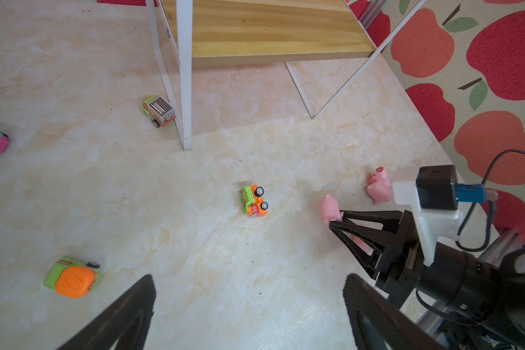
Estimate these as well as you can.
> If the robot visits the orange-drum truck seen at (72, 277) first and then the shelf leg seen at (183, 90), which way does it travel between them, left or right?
right
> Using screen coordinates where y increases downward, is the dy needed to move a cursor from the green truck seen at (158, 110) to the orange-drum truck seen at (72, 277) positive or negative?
positive
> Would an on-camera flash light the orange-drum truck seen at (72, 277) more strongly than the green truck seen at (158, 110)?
yes
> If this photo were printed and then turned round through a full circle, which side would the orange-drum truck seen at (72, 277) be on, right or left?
left
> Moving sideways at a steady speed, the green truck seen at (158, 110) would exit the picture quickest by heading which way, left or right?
left
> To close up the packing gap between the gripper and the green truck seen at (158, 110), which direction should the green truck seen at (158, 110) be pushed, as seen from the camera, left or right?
right
